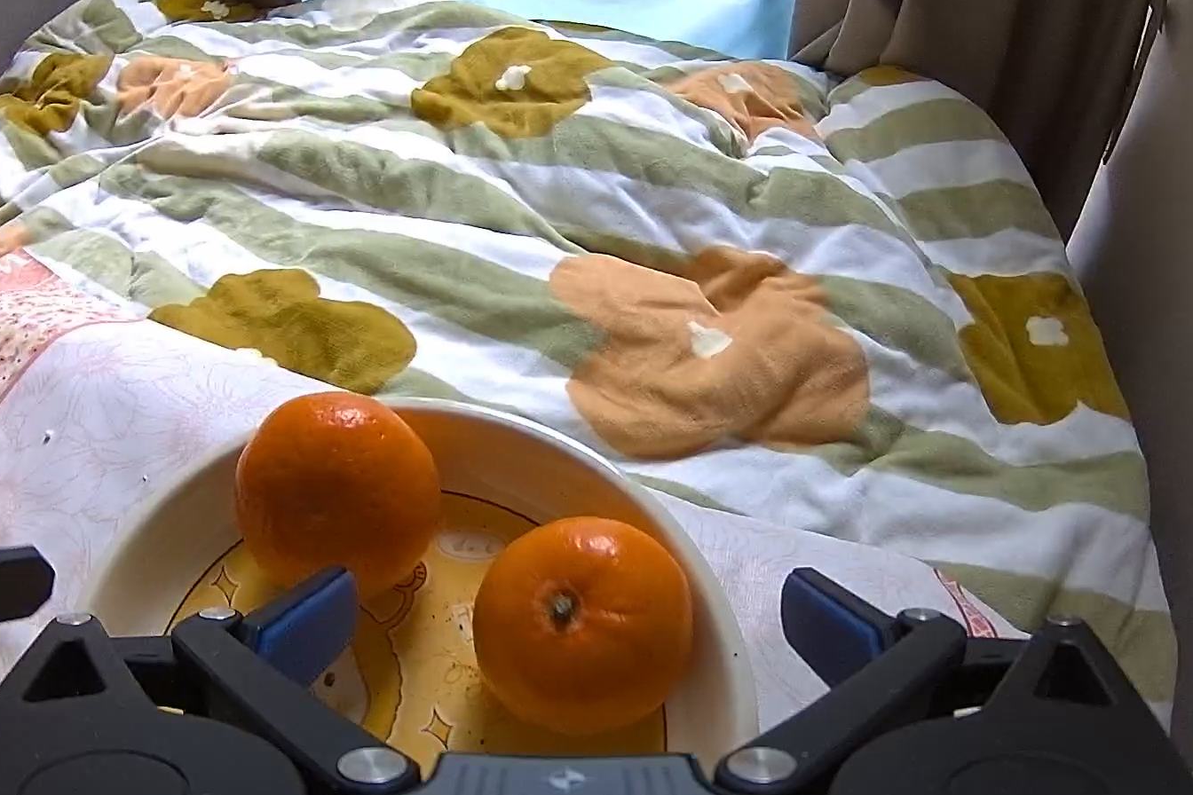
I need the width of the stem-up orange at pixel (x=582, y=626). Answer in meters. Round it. 0.06m
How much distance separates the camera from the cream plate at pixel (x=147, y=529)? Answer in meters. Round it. 0.18m
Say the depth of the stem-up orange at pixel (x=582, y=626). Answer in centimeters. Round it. 15cm
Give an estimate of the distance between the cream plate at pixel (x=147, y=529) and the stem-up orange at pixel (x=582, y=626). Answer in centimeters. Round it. 14cm
